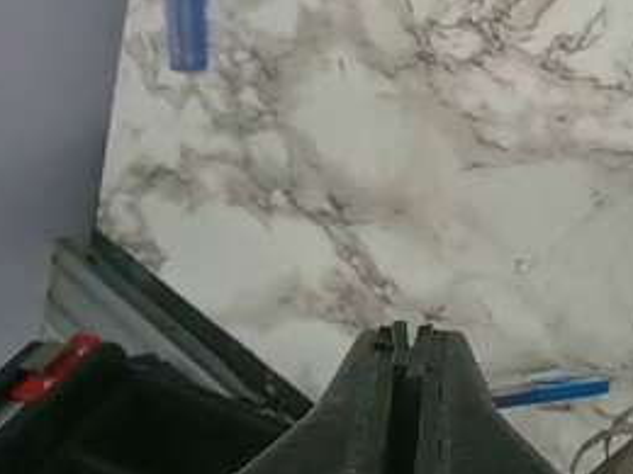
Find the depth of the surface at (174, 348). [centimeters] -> 61.7 centimeters
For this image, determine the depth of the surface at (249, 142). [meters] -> 0.545 meters
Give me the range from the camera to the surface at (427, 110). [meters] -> 0.420 meters
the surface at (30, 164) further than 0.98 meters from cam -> No
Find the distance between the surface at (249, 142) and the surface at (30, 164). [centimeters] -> 26.1 centimeters
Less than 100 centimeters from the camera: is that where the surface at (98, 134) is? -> Yes
